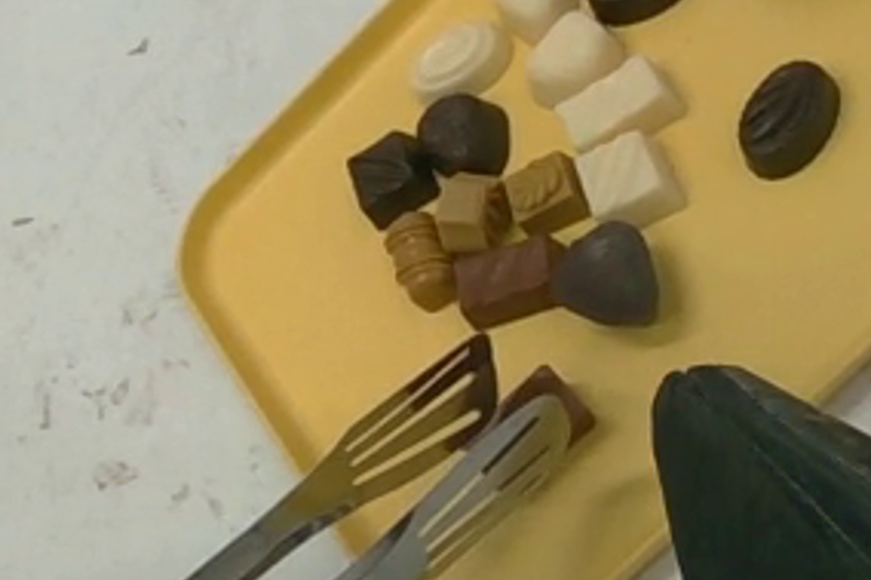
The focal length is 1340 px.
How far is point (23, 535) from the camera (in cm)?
51.7
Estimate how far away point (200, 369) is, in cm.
49.8
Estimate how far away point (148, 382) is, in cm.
51.0
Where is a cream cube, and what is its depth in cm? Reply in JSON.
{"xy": [624, 99], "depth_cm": 41.9}
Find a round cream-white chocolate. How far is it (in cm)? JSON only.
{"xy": [461, 59], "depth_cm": 46.4}
